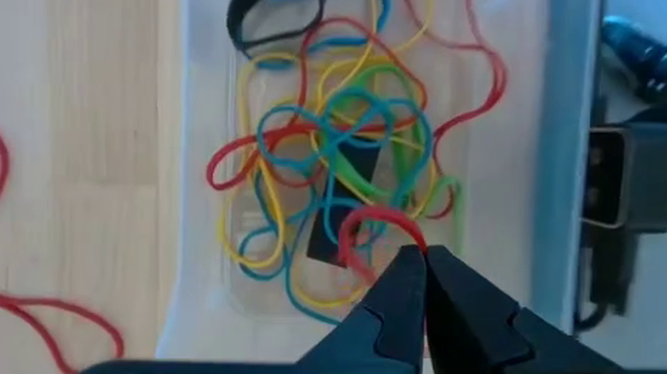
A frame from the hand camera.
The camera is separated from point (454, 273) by 0.086 m.
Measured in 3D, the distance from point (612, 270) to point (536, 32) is 0.122 m.
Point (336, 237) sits 0.216 m from the camera.
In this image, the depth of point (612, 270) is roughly 0.209 m.
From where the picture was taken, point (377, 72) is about 0.219 m away.
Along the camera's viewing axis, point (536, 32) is 0.225 m out.
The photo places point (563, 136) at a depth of 0.225 m.
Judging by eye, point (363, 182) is 0.214 m from the camera.
